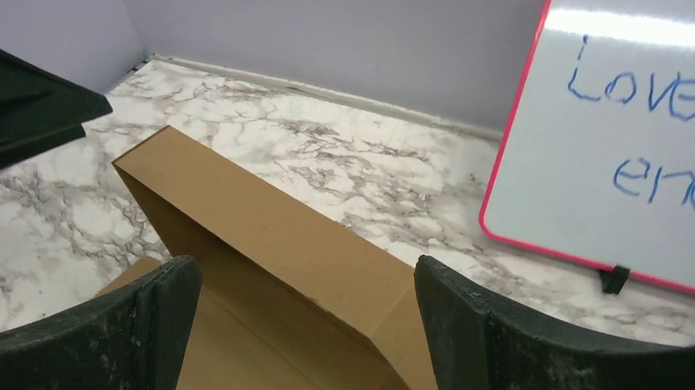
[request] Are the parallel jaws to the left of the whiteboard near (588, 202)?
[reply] yep
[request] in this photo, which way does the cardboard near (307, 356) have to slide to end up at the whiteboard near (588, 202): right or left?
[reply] right
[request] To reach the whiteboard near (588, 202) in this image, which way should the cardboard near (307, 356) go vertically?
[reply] up
